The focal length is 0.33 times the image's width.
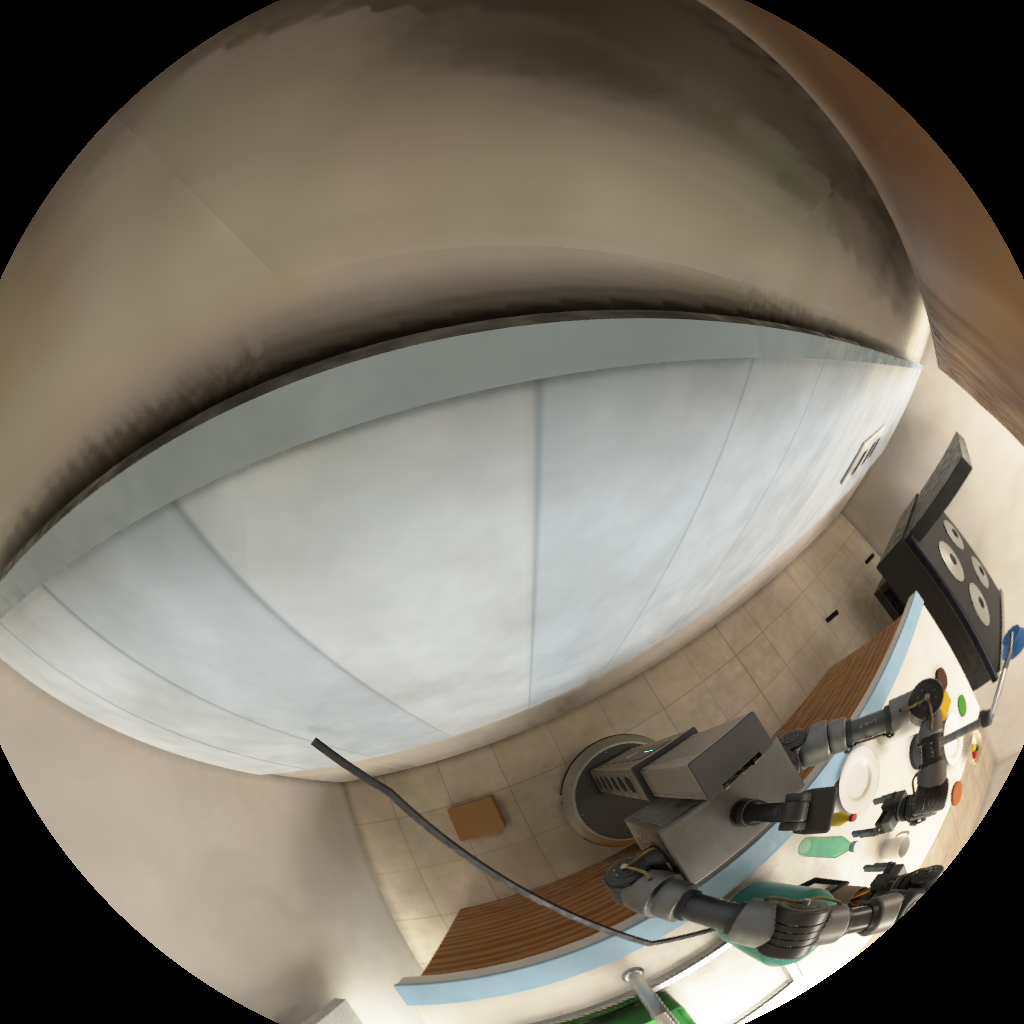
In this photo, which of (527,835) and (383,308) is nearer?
(383,308)

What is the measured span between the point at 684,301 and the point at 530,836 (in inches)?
74.99

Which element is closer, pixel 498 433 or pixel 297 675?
pixel 498 433

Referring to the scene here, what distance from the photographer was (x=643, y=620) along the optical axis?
61.1 cm

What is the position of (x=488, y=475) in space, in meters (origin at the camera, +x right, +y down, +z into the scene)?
(-0.014, -0.022, 0.208)

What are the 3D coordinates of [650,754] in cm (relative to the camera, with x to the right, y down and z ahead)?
(37.7, 66.0, 70.4)

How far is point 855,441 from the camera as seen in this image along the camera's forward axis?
0.663 metres

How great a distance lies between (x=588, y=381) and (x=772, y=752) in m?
0.864

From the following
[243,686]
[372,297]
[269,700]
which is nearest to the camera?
[372,297]

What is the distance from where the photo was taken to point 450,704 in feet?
1.680

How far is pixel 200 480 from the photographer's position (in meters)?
0.118

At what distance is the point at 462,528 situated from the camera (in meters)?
0.231

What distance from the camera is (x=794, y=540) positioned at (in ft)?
3.440

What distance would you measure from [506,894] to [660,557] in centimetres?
177.9

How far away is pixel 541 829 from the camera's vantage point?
3.602 feet

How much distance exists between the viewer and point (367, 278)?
0.458ft

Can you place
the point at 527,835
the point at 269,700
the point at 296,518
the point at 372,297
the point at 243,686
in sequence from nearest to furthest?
the point at 372,297 < the point at 296,518 < the point at 243,686 < the point at 269,700 < the point at 527,835

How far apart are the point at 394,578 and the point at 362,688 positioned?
8.81 inches

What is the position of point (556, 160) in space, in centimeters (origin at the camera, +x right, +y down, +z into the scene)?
(2.6, -20.5, 12.0)

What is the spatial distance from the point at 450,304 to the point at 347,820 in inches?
79.00

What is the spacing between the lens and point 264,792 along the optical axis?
67.5cm

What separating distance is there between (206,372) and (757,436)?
1.660 feet
